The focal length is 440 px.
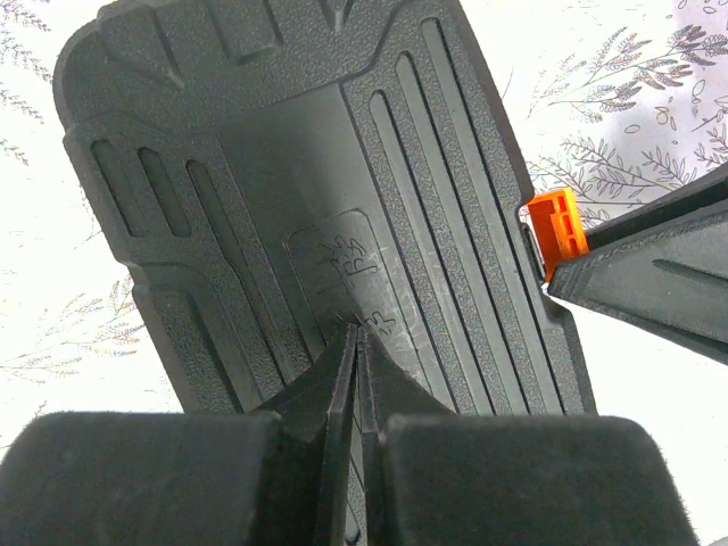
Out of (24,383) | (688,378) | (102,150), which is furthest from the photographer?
(688,378)

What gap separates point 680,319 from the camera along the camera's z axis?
0.155m

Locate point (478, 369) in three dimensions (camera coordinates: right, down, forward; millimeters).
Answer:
(39, 32, 157)

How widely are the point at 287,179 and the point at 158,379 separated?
0.425 ft

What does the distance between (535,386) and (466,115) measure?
3.89 inches

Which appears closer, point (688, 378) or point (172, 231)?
point (172, 231)

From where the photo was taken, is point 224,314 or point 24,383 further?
point 24,383

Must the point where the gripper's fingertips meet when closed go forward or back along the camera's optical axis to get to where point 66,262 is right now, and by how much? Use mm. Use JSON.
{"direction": "forward", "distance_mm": 49}

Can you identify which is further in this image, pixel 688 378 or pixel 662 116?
pixel 688 378

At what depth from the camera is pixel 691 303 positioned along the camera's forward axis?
15.2cm

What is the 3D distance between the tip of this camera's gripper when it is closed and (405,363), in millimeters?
20

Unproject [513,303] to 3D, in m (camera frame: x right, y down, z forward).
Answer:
(0.051, 0.008, 0.155)

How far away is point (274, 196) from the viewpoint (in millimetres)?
139

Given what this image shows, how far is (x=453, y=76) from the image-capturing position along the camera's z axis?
14.2cm

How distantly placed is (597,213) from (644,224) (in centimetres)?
5.7

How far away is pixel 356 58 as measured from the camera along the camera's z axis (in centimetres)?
13.7

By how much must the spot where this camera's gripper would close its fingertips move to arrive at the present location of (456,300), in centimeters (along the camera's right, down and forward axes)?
(3.5, -1.1, 0.3)

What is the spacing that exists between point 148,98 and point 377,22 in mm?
73

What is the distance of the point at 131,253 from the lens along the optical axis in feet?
0.440

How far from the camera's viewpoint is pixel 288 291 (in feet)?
0.472

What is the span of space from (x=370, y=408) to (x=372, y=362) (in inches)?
1.08

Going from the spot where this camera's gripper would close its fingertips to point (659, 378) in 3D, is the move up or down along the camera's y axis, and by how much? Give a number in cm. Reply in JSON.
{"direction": "down", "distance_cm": 3.5}

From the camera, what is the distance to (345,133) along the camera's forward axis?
0.139 m

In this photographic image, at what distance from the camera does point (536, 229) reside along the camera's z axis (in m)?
0.166

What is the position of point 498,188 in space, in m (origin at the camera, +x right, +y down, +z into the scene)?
(0.044, -0.031, 0.148)

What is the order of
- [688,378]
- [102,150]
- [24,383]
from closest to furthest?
[102,150]
[24,383]
[688,378]

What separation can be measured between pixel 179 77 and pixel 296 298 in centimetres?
7.6
